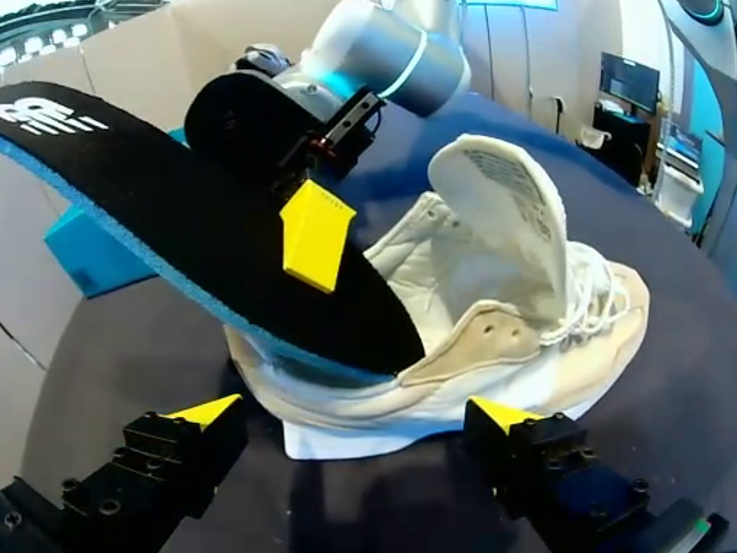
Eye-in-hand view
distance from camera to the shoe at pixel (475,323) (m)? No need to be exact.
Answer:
0.11
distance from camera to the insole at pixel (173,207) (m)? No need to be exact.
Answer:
0.08
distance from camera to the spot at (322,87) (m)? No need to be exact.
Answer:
0.23
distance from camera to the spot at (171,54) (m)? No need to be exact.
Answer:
1.55
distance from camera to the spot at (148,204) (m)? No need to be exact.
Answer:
0.07
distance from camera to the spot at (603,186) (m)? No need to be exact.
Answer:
0.36
